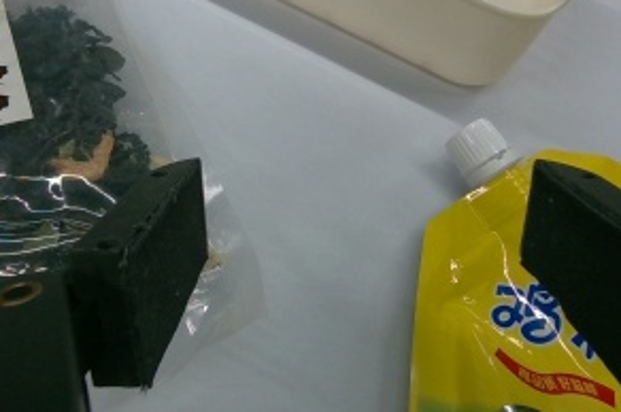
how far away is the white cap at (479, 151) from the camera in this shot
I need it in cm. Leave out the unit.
16
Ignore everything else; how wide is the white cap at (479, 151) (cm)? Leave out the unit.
2
